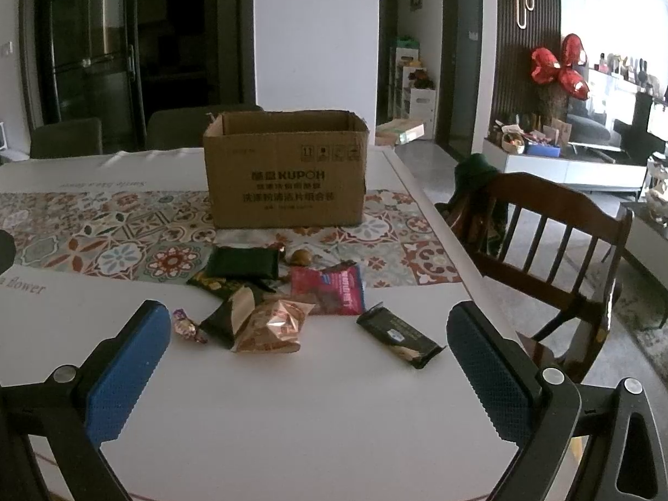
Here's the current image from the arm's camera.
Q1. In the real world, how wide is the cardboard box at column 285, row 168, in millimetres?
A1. 228 millimetres

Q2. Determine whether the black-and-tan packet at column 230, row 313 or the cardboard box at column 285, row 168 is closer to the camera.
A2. the black-and-tan packet

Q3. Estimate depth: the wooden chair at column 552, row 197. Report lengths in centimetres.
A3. 50.1 centimetres

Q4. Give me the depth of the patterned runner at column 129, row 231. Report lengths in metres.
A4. 0.506 metres

